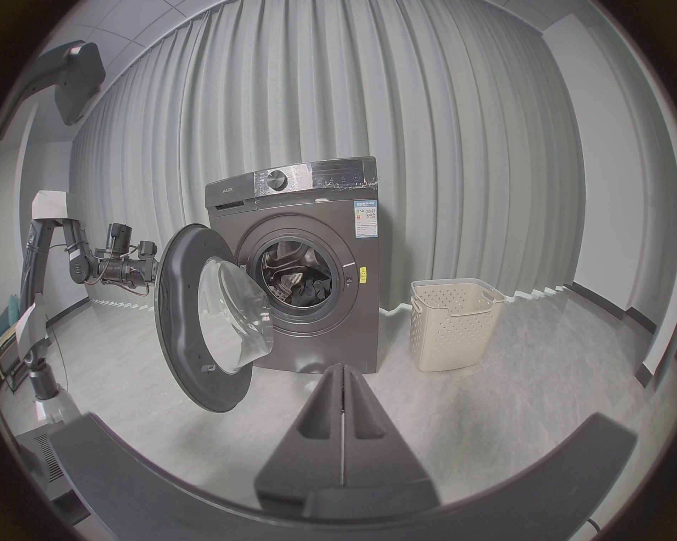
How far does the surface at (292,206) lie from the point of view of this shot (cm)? 53.5 centimetres.
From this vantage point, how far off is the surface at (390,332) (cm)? 101.9 centimetres.
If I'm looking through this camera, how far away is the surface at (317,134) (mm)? 872 millimetres.
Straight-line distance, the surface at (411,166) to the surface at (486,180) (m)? 0.522 metres.
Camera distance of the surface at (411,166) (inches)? 37.9 inches.
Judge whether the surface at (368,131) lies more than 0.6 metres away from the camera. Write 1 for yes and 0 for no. 1
